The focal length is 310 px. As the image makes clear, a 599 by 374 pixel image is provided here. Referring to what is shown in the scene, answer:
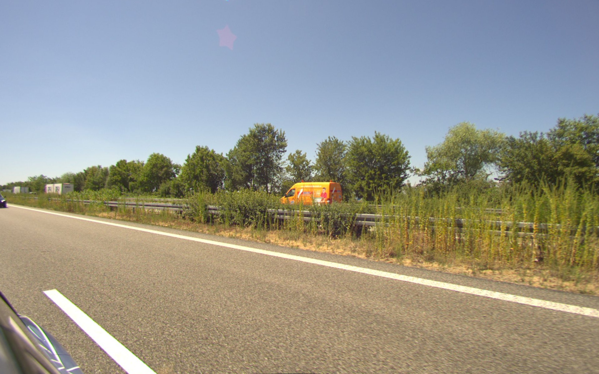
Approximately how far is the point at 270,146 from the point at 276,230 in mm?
32288

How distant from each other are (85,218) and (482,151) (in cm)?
3322

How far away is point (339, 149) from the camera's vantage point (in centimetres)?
3916

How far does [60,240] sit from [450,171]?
31.1m

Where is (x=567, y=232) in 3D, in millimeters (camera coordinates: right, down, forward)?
(4896, 807, 5581)

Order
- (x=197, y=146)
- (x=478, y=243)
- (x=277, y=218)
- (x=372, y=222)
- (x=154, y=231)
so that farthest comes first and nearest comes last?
(x=197, y=146), (x=154, y=231), (x=277, y=218), (x=372, y=222), (x=478, y=243)

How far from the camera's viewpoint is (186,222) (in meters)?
13.2

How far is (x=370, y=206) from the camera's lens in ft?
28.2

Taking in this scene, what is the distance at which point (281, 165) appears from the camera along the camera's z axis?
152 ft

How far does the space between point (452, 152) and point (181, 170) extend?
4946cm

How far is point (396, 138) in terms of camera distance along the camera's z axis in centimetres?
3329

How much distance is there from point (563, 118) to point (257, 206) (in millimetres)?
31440

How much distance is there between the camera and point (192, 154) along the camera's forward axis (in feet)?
176

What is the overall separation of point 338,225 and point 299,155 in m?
31.8

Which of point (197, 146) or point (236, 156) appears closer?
point (236, 156)

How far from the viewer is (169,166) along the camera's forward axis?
225 ft

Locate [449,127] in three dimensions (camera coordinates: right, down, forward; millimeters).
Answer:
(17000, -6303, 34289)

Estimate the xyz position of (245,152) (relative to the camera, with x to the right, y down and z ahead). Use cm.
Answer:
(-702, -463, 4444)

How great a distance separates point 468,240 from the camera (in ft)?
21.6

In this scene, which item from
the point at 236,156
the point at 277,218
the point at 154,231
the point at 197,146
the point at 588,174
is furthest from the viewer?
the point at 197,146

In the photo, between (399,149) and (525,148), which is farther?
(399,149)

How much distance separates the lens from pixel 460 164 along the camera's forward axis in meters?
30.6
